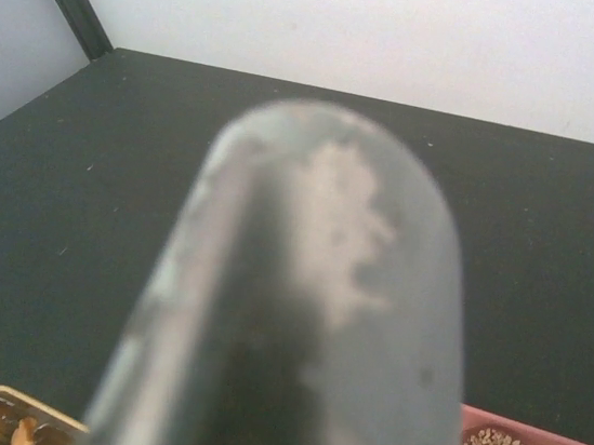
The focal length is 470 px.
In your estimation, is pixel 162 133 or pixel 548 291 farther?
pixel 162 133

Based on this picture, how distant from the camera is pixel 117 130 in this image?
0.52 m

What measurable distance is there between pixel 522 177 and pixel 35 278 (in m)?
0.39

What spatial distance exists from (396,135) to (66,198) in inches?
12.03

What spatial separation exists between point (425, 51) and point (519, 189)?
0.16m

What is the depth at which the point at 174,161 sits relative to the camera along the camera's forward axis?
459 mm

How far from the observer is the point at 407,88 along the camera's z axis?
0.46m

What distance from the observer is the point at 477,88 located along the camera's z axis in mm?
413

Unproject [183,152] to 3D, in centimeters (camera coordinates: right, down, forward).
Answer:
(-10.7, -6.7, 46.6)

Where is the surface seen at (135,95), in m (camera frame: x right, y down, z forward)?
(-0.183, -0.146, 0.567)

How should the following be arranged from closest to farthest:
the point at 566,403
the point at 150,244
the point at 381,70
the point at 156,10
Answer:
the point at 566,403 < the point at 150,244 < the point at 381,70 < the point at 156,10

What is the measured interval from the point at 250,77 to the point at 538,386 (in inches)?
17.34

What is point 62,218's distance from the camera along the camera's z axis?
16.98 inches

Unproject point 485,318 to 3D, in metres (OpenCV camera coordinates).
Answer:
(0.116, 0.059, 0.276)

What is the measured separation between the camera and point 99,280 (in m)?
0.37

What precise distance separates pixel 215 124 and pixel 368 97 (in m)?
0.16

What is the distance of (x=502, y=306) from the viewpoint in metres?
0.28

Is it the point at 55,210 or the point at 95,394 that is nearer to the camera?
the point at 95,394

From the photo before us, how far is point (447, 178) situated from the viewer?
1.204 ft

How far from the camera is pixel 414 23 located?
1.340 ft

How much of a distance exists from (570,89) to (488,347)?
0.785ft

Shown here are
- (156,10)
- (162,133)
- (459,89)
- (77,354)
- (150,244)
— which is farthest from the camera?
(156,10)
